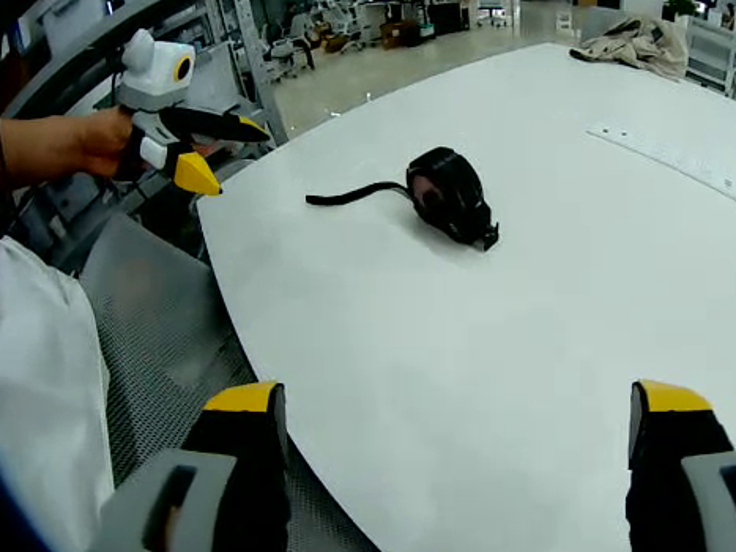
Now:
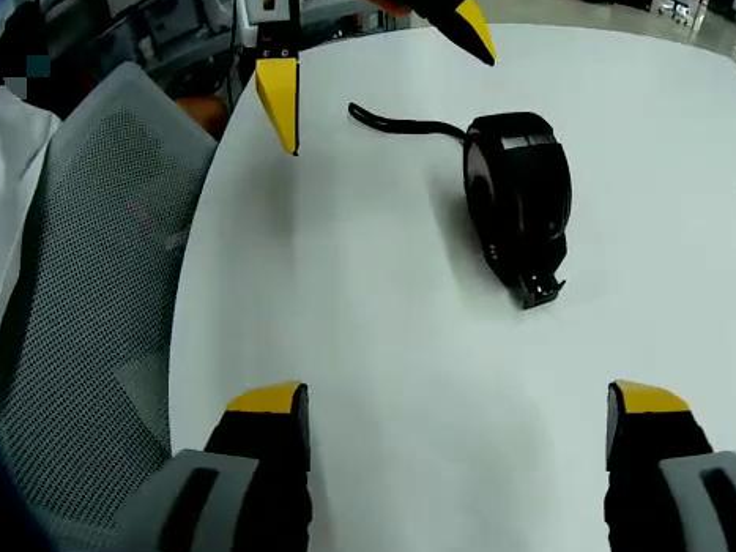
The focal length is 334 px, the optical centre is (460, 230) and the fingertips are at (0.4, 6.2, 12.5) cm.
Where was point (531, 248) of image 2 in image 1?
[471, 217]
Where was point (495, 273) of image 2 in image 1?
[458, 241]
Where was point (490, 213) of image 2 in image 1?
[442, 208]
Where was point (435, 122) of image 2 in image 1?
[372, 184]
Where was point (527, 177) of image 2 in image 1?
[454, 177]
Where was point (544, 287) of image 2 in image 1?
[488, 233]
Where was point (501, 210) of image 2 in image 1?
[448, 200]
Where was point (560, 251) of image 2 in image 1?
[486, 210]
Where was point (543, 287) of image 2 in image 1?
[488, 234]
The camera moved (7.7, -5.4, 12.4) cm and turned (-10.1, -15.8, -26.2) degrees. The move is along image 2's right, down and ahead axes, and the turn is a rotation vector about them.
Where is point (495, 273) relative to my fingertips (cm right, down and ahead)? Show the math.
In image 1: (458, 241)
Lens distortion: small
Corrected for the turn = (458, 241) rotated by (10.1, 15.8, 26.2) degrees = (558, 202)
Disparity in y = 202 - 273 = -71 px
Pixels from centre = 202 - 230 = -28 px
Depth = (focal length × move down - pixels from centre × move ahead) / disparity = (334 × (-5.4) - (-28) × 12.4) / (-71) = (-1803.6 - (-347.2)) / (-71) = -1456.4 / (-71) = 20.5 cm
Right of the camera = (x - centre x) × depth / focal length = (495 - 460) × 20.5 / 334 = 2.1 cm
Down from the camera = (y - centre y) × depth / focal length = (273 - 230) × 20.5 / 334 = 2.6 cm
Offset = (right, down, depth) - fingertips = (2.1, 2.6, 20.5) - (0.4, 6.2, 12.5) = (1.7, -3.6, 8.0) cm
Would the fingertips close on that exact spot? no
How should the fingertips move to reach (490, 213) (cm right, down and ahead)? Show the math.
In image 1: (442, 208)
Lens distortion: small
Corrected for the turn = (442, 208) rotated by (10.1, 15.8, 26.2) degrees = (559, 163)
Disparity in x = 559 - 490 = 69 px
Pixels from centre = 559 - 460 = 99 px
Depth = (focal length × move right - pixels from centre × move ahead) / disparity = (334 × 7.7 - 99 × 12.4) / 69 = (2571.8 - 1227.6) / 69 = 1344.2 / 69 = 19.5 cm
Right of the camera = (x - centre x) × depth / focal length = (490 - 460) × 19.5 / 334 = 1.8 cm
Down from the camera = (y - centre y) × depth / focal length = (213 - 230) × 19.5 / 334 = -1.0 cm
Offset = (right, down, depth) - fingertips = (1.8, -1.0, 19.5) - (0.4, 6.2, 12.5) = (1.4, -7.2, 7.0) cm
Would the fingertips close on that exact spot? no
